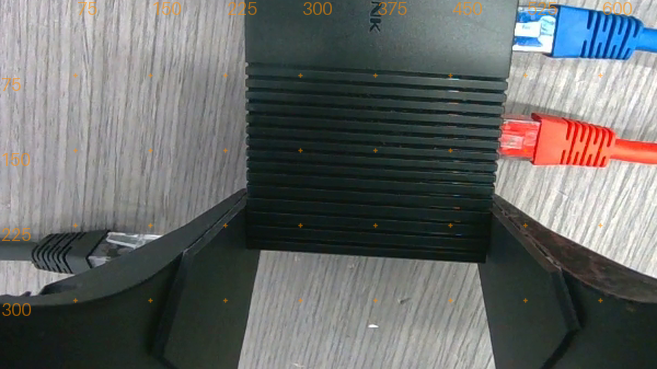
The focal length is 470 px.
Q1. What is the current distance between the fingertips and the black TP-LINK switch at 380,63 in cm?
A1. The fingertips are 5.2 centimetres from the black TP-LINK switch at 380,63.

